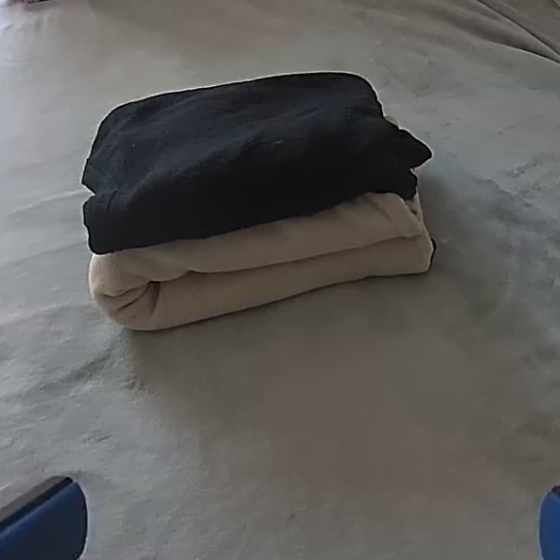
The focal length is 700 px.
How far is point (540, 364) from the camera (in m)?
0.338
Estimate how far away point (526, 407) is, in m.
0.322
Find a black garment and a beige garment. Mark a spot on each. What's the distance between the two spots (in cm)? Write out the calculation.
Black garment: pixel (210, 161), depth: about 34.2 cm
Beige garment: pixel (373, 234), depth: about 36.3 cm
Difference in the image plane: about 8.9 cm
Depth difference = 36.3 - 34.2 = 2.1 cm
Distance = sqrt(difference in the image plane^2 + depth difference^2) = sqrt(8.9^2 + 2.1^2) = 9.1 cm
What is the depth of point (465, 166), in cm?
44.6
